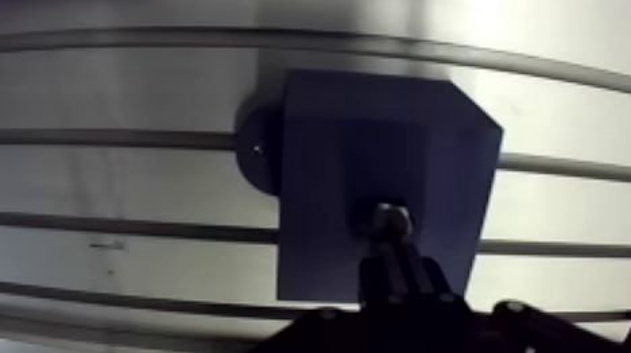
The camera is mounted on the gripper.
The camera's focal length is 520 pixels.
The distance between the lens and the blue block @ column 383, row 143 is 0.17 meters.
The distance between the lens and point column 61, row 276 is 0.27 meters.
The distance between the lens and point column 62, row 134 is 0.24 meters.
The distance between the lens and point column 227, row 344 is 0.29 meters.
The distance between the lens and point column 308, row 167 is 0.17 meters.
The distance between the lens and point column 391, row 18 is 0.22 meters.
